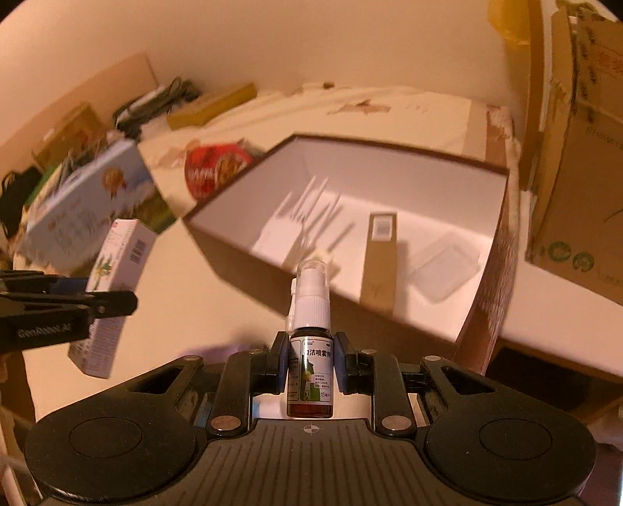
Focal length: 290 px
Checking: how far is the surface at 166,53 from my camera right now?
A) 67.1 cm
B) 36.2 cm
C) 230.3 cm
D) 124.3 cm
Answer: D
The surface at 375,97 and the surface at 477,371: distance?
A) 90.0 cm
B) 56.0 cm
C) 34.9 cm
Answer: A
The surface at 363,99 is how far from the camera?
A) 84.8 cm
B) 166.7 cm
Answer: A
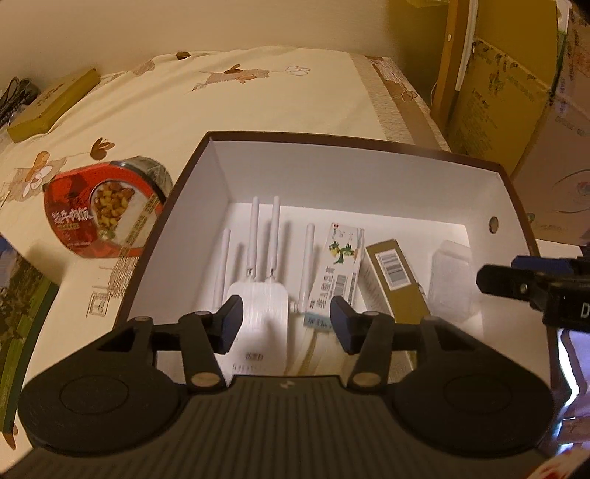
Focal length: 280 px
Checking: how far is the surface at 86,46 from my camera right now?
A) 67.0 cm
B) 113.0 cm
Answer: A
The surface at 86,46 and the surface at 218,24: distance?
A) 58.0 cm
B) 111.6 cm
C) 412.8 cm
D) 214.6 cm
Answer: A
The surface at 294,192 is how far from the camera?
A) 20.8 cm
B) 33.7 cm
Answer: B
